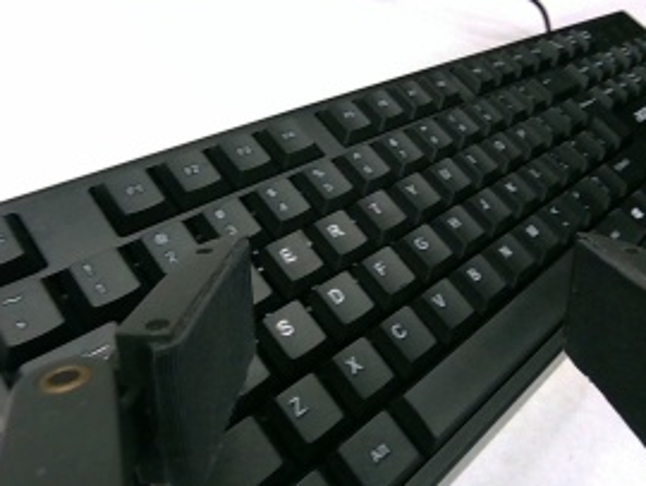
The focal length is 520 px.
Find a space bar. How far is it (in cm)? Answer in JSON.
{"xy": [443, 398], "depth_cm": 14.6}
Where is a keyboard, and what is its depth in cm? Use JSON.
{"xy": [412, 192], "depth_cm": 18.8}
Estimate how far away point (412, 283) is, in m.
0.166
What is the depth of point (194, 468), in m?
0.072
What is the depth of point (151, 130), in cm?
19.5
